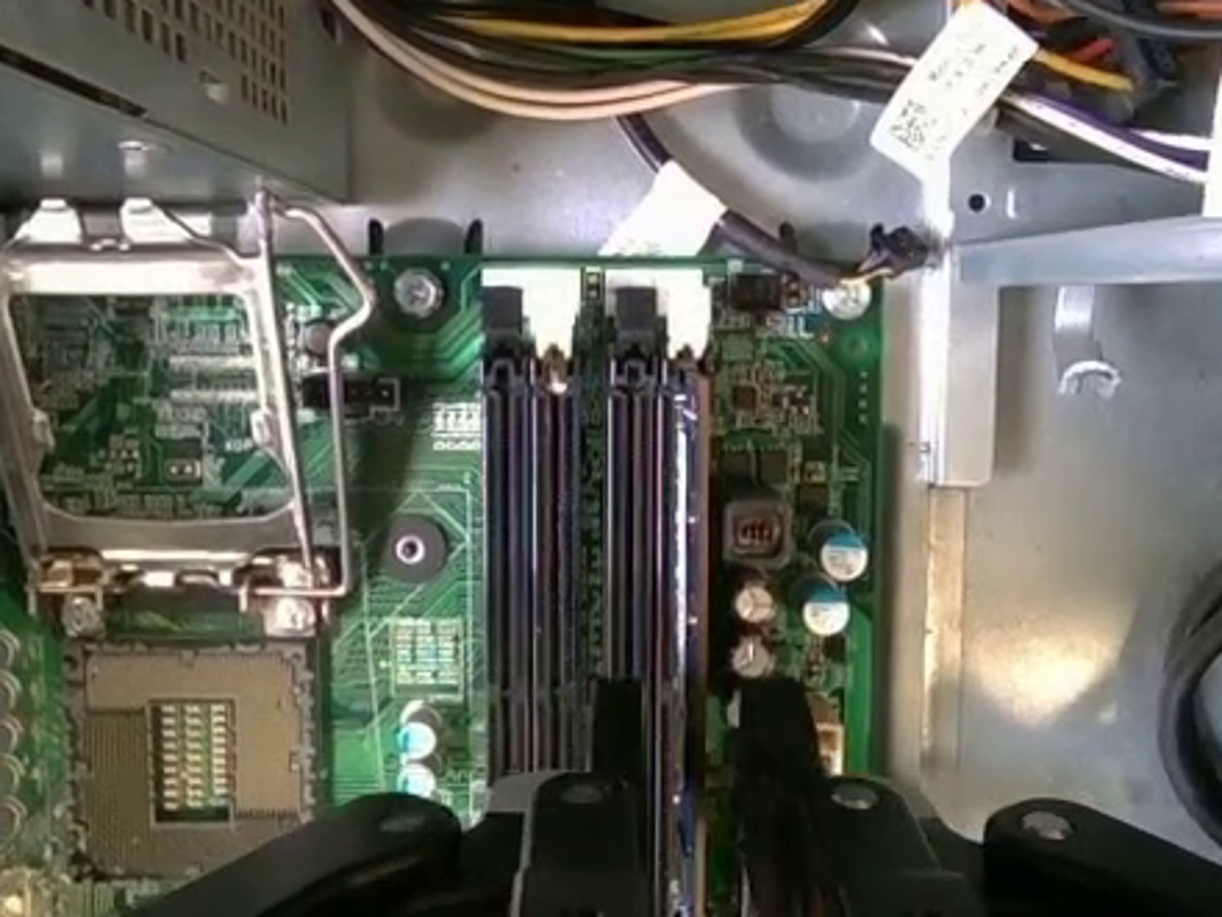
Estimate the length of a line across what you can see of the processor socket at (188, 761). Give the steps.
Physical span: about 4.0 cm
Opposite edges: (79, 761), (309, 761)
Span in the image = 309 - 79 = 230 px
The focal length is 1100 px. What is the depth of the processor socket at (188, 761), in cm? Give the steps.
Depth = focal length * physical span / span in the image = 1100 * 4.0 / 230 = 19.1 cm
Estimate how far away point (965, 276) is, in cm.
18.7
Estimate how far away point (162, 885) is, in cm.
19.1
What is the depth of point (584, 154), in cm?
19.3
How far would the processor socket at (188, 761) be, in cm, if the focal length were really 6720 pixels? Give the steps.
Depth = focal length * physical span / span in the image = 6720 * 4.0 / 230 = 116.9 cm
